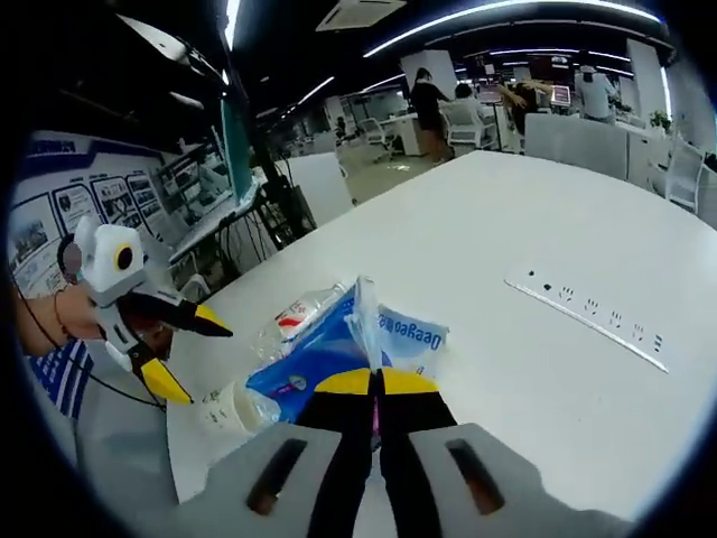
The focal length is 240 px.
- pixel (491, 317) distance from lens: 0.249 metres
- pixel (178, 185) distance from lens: 3.259 metres
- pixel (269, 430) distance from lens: 0.051 metres
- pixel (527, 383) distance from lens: 0.171 metres
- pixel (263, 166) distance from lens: 0.554 metres
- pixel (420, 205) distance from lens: 0.537 metres
